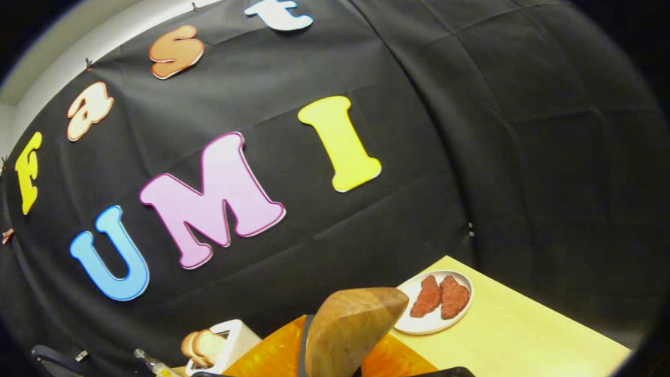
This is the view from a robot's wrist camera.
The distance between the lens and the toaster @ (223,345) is 35.8 cm.
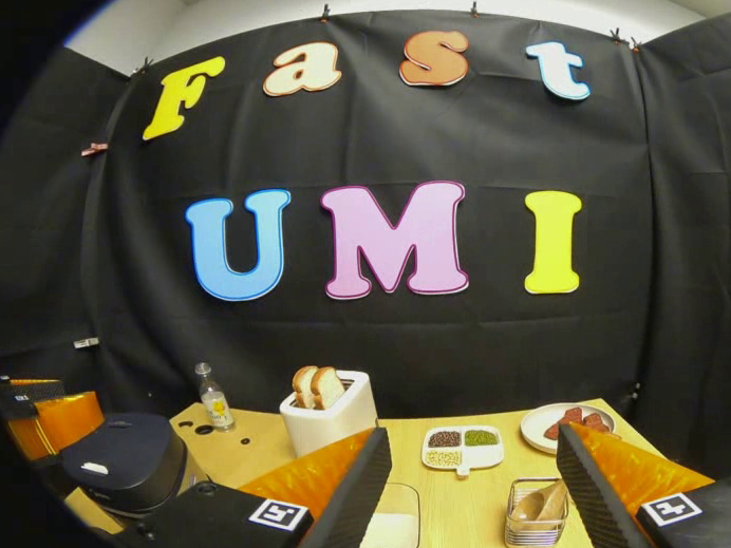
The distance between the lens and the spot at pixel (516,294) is 80.7 cm.
